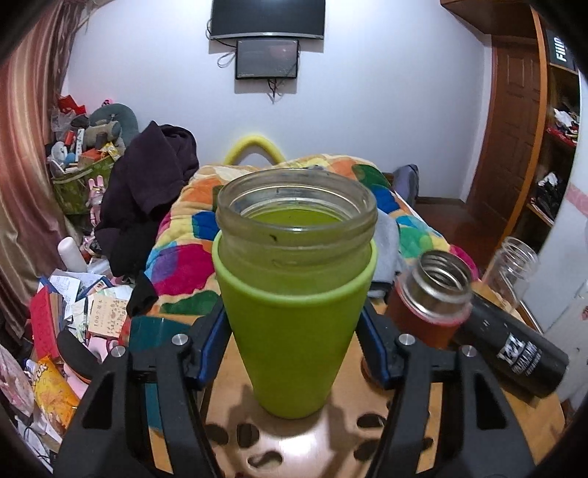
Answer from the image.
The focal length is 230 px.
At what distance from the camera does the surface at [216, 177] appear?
709 millimeters.
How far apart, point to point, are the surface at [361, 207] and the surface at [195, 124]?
1661 millimeters.
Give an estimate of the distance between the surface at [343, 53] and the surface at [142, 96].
1463 millimeters.
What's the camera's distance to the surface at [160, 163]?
649 millimeters.
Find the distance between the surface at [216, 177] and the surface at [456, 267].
728 millimeters.
